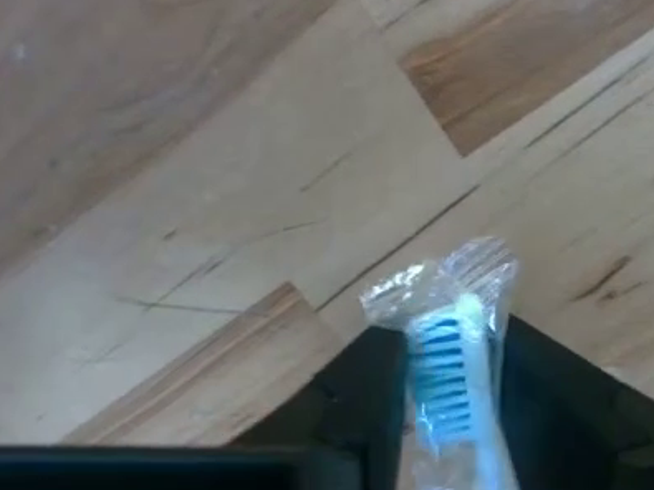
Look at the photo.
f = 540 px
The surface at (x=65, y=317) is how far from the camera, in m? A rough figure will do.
0.10 meters.
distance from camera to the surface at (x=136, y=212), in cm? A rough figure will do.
About 9 centimeters from the camera.
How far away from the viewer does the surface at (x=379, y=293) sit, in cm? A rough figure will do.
Looks like 9 centimeters.
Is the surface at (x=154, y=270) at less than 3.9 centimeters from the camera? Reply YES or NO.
NO
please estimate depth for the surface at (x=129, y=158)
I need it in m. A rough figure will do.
I'd say 0.09 meters.
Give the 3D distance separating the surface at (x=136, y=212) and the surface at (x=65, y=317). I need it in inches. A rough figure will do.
roughly 1 inch
